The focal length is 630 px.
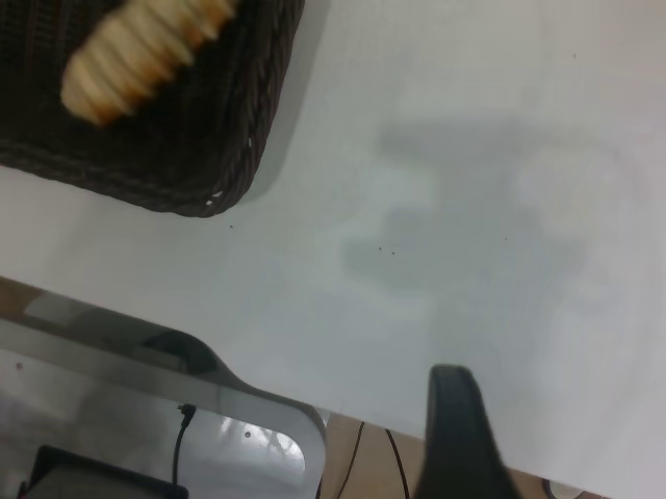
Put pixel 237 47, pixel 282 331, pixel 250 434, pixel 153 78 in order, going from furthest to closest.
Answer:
pixel 250 434
pixel 282 331
pixel 237 47
pixel 153 78

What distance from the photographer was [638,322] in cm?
44.0

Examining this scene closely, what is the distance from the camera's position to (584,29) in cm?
41.2

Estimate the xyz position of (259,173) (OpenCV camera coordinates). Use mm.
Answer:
(-47, -57, 438)

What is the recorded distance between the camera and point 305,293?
450mm

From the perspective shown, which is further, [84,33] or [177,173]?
[84,33]

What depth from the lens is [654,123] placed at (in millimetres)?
419

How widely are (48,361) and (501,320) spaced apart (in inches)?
23.31

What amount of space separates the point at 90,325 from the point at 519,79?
26.59 inches

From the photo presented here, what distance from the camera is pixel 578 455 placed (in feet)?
1.505

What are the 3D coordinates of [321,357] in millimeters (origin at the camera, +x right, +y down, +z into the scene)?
(-5, 74, 457)

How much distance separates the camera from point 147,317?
460 millimetres

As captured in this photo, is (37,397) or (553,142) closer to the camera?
(553,142)

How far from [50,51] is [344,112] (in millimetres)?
202

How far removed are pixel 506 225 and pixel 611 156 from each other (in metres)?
0.081

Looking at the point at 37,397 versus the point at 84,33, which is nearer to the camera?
the point at 84,33

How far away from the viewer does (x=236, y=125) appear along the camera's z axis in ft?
1.115

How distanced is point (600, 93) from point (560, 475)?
27.0 centimetres

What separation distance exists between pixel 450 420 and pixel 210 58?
0.362m

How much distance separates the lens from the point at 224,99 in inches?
16.50

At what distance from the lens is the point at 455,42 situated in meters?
0.418

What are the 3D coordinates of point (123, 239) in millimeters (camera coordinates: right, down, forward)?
(-145, -11, 452)

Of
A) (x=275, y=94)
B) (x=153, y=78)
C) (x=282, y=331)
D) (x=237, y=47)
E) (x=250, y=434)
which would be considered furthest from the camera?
(x=250, y=434)
